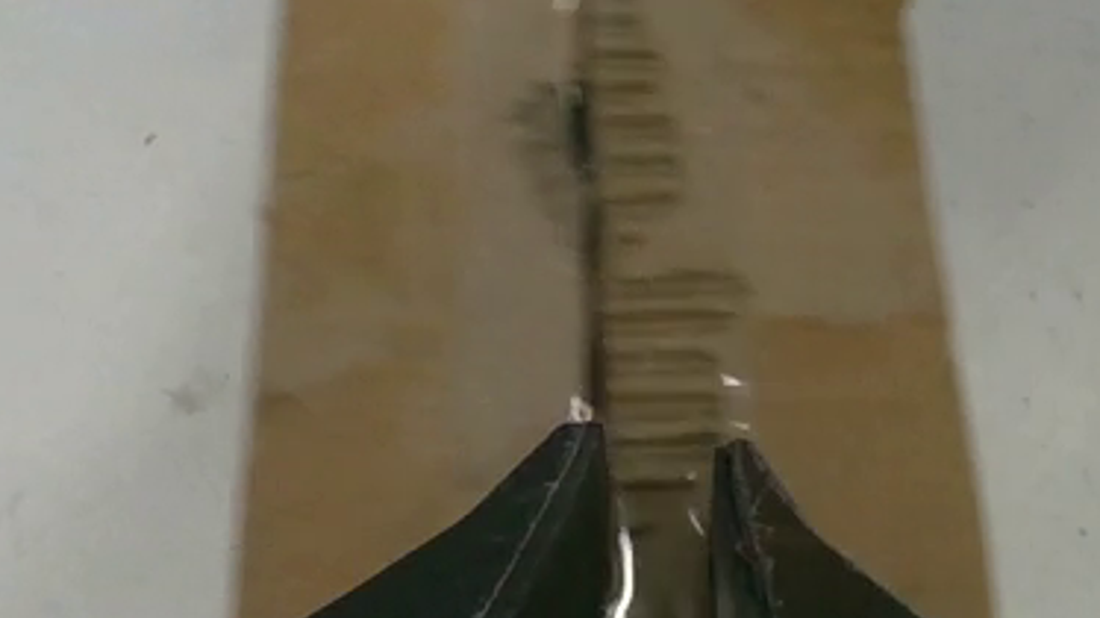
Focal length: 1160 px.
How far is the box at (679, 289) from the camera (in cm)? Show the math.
Real size ≈ 10.0 cm
Opposite edges: (263, 320), (935, 271)
Apparent size = √((935 - 263)² + (320 - 271)²) = 674 px
Depth = focal length × real size / apparent size = 1160 × 10.0 / 674 = 17.2 cm
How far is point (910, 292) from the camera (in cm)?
17.2
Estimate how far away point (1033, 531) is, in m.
0.393
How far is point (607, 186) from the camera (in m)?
0.170
